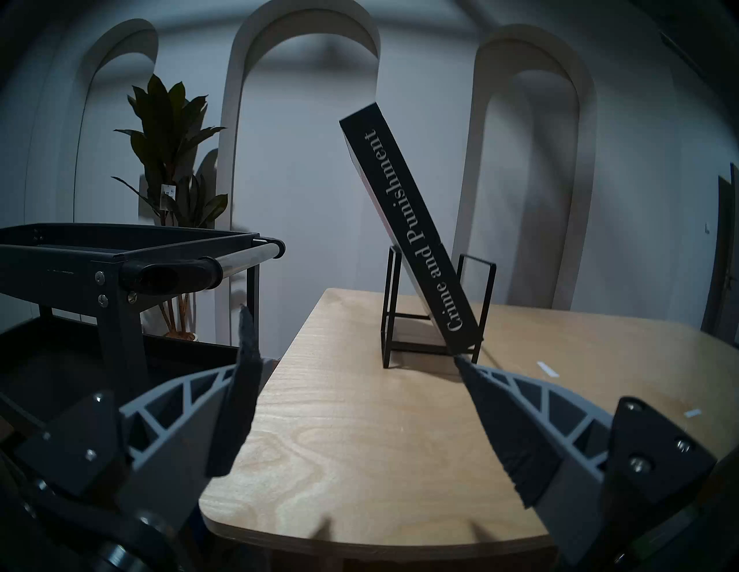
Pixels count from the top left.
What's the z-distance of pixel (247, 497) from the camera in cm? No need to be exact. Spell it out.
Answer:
Sixteen centimetres
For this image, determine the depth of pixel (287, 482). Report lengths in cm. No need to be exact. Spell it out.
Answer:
Seventeen centimetres
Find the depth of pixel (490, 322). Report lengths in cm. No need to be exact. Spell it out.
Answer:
Fifty-five centimetres
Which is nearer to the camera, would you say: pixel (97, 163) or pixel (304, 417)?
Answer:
Pixel (304, 417)
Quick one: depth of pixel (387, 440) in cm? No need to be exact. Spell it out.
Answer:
Twenty-two centimetres
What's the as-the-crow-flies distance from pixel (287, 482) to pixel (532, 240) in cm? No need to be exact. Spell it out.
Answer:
One hundred ninety centimetres
